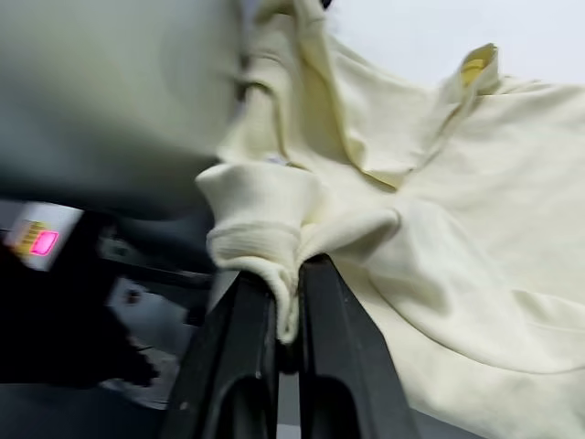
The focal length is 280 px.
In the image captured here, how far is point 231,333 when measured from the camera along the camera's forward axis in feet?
0.196

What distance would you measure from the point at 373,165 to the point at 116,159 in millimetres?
154

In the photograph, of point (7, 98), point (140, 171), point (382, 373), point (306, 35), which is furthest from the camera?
point (306, 35)

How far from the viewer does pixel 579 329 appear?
5.18 inches

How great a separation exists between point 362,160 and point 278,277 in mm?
153

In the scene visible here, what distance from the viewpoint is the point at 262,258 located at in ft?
0.238

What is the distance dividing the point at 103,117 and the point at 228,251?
0.312 ft

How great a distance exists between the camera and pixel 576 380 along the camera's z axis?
117 mm

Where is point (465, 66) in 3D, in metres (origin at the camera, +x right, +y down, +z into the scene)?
(0.138, -0.134, 0.220)

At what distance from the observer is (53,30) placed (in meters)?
0.100

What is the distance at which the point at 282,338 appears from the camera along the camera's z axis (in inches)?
2.61

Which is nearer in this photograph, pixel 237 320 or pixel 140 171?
pixel 237 320

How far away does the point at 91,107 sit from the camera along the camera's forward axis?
11.8cm

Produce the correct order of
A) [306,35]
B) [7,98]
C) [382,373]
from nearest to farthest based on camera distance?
1. [382,373]
2. [7,98]
3. [306,35]

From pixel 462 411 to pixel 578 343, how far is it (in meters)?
0.069

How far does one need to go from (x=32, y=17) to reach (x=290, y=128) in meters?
0.131

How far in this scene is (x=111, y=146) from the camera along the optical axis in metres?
0.121

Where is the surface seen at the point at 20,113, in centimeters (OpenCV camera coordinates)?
(-10.4, -4.6, 10.4)

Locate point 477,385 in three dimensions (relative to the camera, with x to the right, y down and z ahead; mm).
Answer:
(79, 65, 119)

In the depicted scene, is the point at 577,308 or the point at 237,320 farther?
the point at 577,308

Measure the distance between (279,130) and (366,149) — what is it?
66 millimetres

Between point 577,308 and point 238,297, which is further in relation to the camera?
point 577,308

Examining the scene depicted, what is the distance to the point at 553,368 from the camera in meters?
0.122
